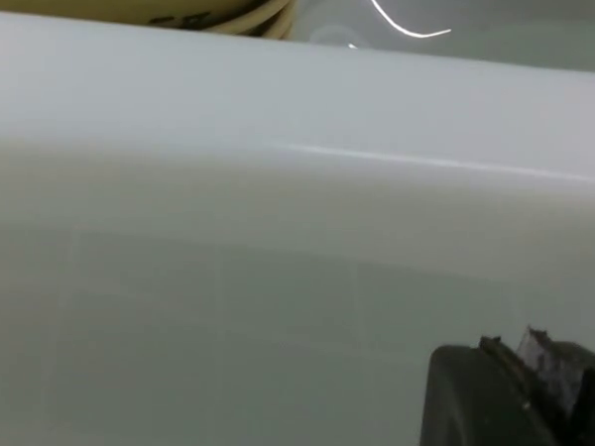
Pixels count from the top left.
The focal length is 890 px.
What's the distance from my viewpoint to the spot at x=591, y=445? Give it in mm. 98 mm
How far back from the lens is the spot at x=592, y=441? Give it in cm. 9.9 cm
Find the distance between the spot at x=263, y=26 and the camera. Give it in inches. 8.3 in
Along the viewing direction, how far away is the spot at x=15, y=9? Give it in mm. 157 mm
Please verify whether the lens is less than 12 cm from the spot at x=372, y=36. no
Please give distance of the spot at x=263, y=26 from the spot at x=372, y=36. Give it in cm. 6.3 cm
